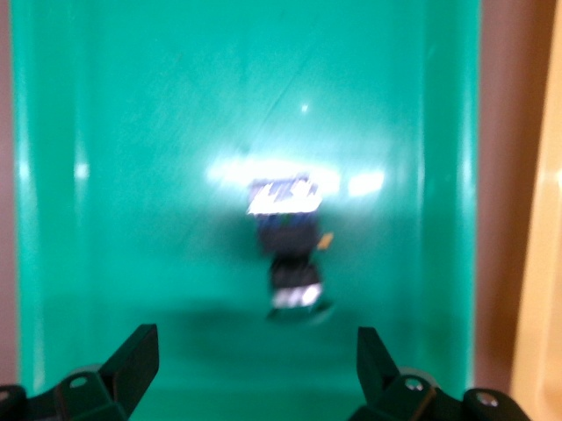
Laterally, the green tray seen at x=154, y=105 lies away from the gripper tips by seven centimetres left.
The green tray lies at roughly twenty-one centimetres from the camera.
